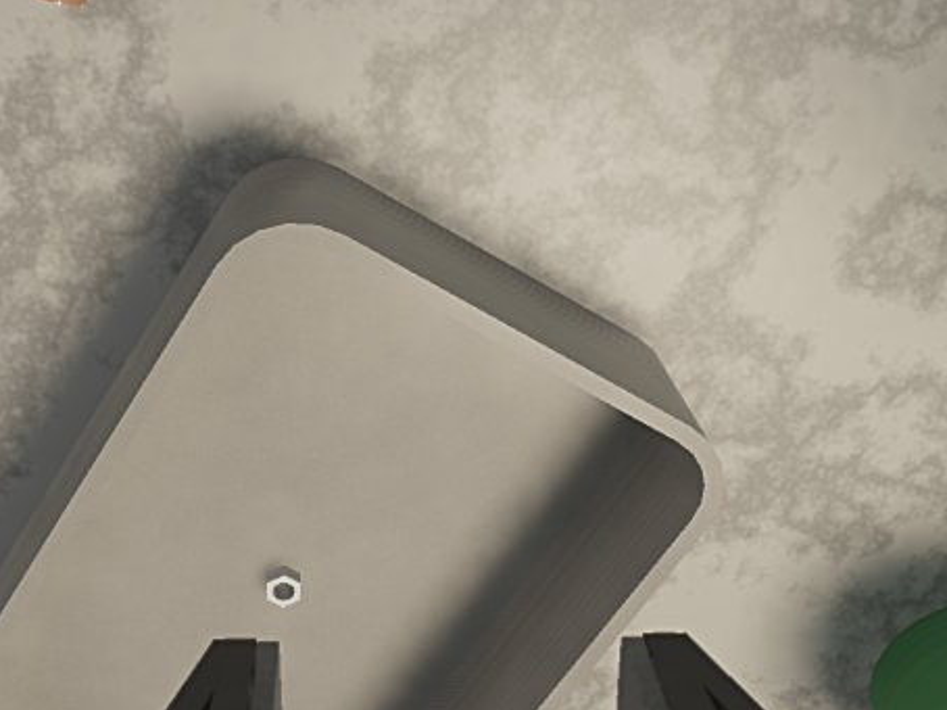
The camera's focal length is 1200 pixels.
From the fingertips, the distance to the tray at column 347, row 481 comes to 0.24 metres.
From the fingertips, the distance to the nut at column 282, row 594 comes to 0.26 metres.
